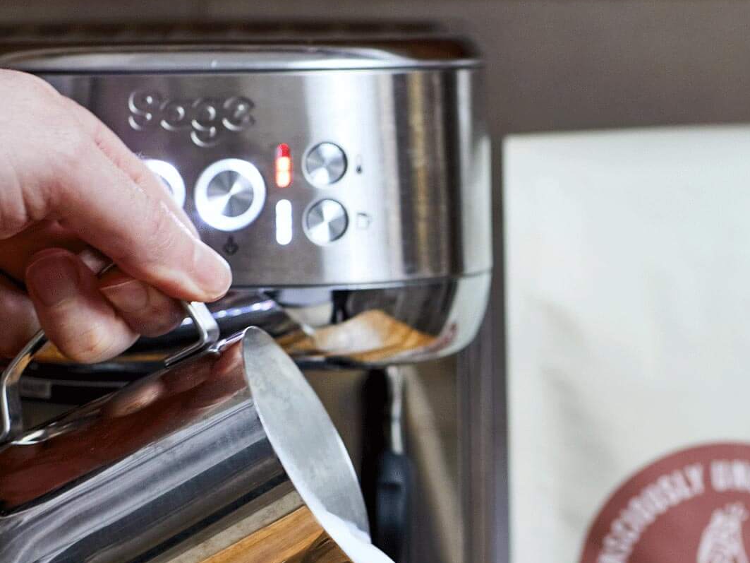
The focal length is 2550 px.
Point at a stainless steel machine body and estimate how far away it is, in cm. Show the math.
Pixel: (316, 183)
Edge pixels: (17, 54), (487, 282)
Apparent size = sqrt((487 - 17)^2 + (282 - 54)^2) = 522 px
Physical size ≈ 14.2 cm
Distance from the camera = focal length * physical size / apparent size = 2550 * 14.2 / 522 = 69.4 cm
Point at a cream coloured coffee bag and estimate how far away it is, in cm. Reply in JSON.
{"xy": [738, 541], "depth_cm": 80.5}
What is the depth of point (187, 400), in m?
0.65
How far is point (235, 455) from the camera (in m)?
0.65
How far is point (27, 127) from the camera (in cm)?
64.6
